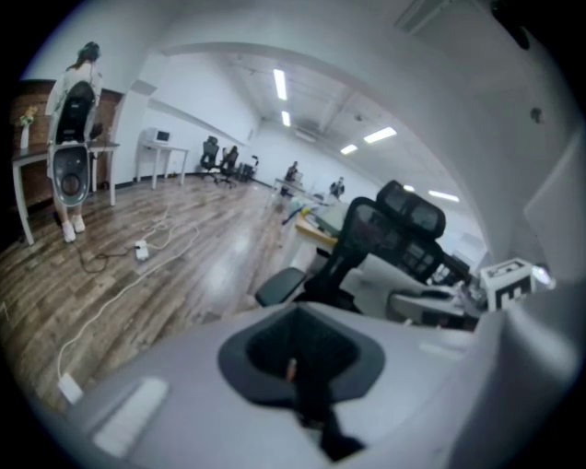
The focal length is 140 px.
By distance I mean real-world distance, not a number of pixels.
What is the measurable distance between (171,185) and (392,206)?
3.418 metres

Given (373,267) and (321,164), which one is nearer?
(373,267)

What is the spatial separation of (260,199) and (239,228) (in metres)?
2.089

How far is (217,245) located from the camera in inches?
55.21

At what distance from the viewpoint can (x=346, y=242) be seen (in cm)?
61.2

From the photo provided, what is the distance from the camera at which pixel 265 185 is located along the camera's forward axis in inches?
239.08

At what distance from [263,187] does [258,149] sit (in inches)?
70.80

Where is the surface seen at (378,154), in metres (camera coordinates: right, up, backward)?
(3.190, 3.026, -4.276)

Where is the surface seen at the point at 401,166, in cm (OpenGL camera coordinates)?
(400.1, 254.3, -403.2)

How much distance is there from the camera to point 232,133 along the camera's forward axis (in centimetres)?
386.9

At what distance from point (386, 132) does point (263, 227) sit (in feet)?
11.310

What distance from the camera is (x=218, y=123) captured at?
3005 mm

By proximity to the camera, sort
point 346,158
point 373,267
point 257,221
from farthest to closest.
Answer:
point 346,158, point 257,221, point 373,267

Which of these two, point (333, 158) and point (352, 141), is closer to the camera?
point (352, 141)

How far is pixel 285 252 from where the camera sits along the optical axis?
1.883 metres

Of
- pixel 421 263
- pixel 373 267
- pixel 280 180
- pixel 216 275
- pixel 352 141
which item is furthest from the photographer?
pixel 352 141

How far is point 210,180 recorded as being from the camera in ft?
11.815

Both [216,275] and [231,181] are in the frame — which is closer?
[216,275]

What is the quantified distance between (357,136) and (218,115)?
4448 millimetres

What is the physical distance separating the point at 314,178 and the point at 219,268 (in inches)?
228.40

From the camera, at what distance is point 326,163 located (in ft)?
18.794

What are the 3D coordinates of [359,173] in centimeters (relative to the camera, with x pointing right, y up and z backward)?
(310.7, 284.9, -577.2)

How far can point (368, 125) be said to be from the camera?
3.144 m
